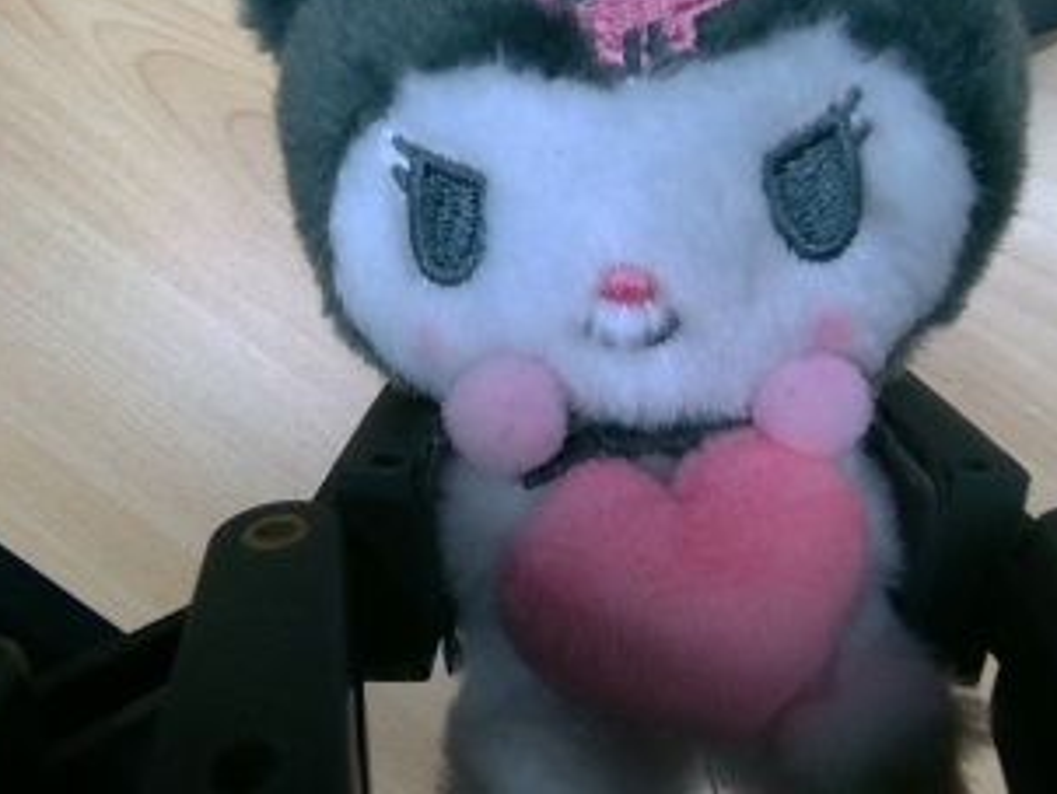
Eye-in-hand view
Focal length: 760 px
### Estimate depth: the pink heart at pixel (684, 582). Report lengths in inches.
2.5 inches.

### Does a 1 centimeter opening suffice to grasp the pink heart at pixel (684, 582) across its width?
No.

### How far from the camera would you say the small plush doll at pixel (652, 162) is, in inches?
2.4 inches.

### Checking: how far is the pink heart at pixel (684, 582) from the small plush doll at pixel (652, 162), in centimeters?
3.5 centimeters.

